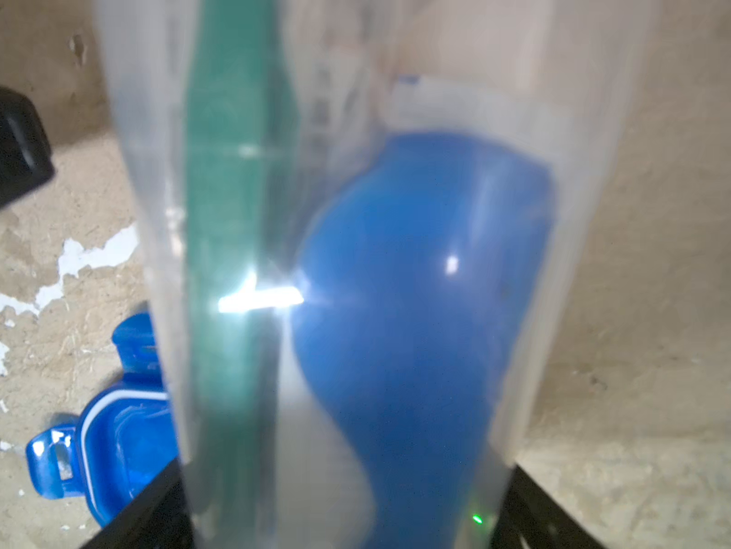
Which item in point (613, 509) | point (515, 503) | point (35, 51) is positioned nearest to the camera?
point (515, 503)

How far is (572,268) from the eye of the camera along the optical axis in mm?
107

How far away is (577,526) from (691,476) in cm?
9.4

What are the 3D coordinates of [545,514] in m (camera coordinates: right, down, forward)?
(0.037, 0.046, 0.068)

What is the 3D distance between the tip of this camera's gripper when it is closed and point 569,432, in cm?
8.5

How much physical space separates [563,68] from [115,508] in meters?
0.228

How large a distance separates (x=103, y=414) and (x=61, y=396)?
2.9 cm

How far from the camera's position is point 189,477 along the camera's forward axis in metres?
0.074

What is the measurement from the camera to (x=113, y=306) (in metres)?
0.116

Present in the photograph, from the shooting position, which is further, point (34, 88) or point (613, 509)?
point (613, 509)

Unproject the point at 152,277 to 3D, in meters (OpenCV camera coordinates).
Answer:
(-0.083, 0.001, 0.113)

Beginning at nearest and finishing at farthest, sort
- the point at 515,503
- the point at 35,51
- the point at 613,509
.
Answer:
the point at 515,503 → the point at 35,51 → the point at 613,509

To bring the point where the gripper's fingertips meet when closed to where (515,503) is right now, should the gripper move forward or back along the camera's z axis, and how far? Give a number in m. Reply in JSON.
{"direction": "back", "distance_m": 0.023}

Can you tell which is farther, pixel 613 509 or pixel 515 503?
pixel 613 509

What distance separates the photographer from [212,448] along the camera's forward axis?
0.069 meters

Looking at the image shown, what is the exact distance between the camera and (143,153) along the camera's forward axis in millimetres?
103

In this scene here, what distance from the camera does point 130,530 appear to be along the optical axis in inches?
2.21

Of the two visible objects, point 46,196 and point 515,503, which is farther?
point 46,196

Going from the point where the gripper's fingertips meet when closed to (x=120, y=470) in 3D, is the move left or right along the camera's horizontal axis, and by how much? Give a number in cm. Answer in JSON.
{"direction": "left", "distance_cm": 10.1}

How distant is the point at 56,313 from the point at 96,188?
5.5 centimetres

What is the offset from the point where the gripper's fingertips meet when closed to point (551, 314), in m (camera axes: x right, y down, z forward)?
(0.070, -0.038, 0.016)

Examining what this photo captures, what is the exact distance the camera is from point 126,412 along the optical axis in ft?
0.396

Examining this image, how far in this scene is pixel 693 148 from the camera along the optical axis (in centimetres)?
9.9

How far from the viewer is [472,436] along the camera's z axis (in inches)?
4.28

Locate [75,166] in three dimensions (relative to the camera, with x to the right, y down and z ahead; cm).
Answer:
(-10.9, -3.8, 10.6)

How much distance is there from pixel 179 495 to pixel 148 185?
94 millimetres

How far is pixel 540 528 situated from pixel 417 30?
11.9cm
